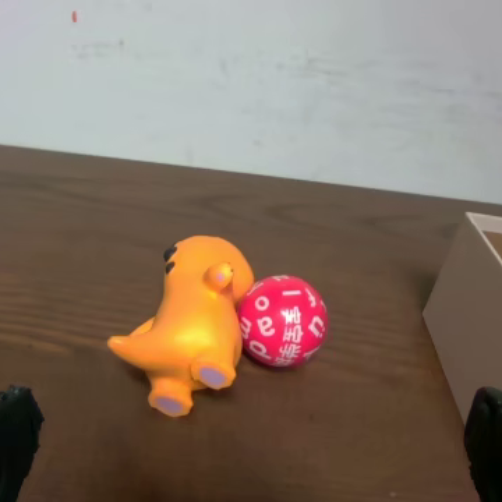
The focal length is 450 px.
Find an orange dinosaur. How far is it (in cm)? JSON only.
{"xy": [183, 346], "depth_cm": 25.3}
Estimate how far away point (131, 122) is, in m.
0.579
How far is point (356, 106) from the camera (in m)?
0.561
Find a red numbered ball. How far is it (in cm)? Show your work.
Pixel: (283, 313)
Edge pixels: (282, 276), (282, 366)
Span in the image = 366 - 276 = 90 px
Physical span ≈ 5.9 cm
Depth = focal length · physical span / span in the image = 450 · 5.9 / 90 = 29.5 cm
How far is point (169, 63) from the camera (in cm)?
53.9
